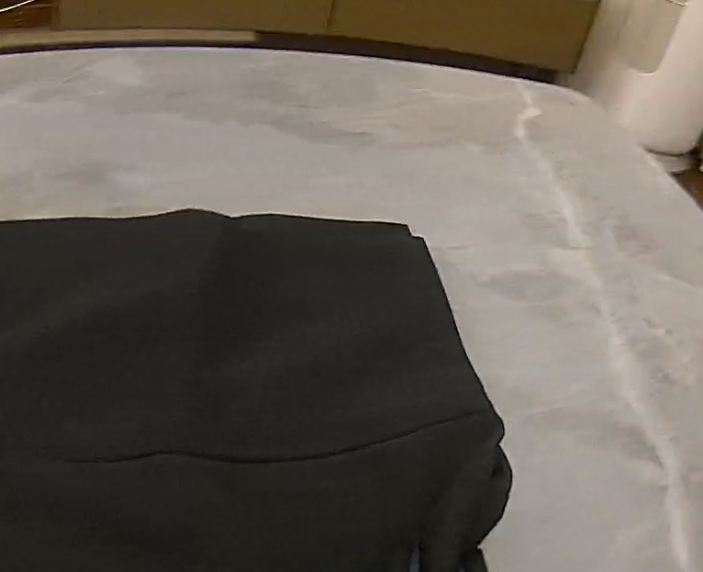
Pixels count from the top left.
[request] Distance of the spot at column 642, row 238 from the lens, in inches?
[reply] 13.2 in
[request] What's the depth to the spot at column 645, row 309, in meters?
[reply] 0.281 m
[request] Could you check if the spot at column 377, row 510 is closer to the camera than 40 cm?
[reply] yes
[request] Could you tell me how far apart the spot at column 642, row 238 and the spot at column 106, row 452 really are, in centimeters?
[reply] 28.5 cm
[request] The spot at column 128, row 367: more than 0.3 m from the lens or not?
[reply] no
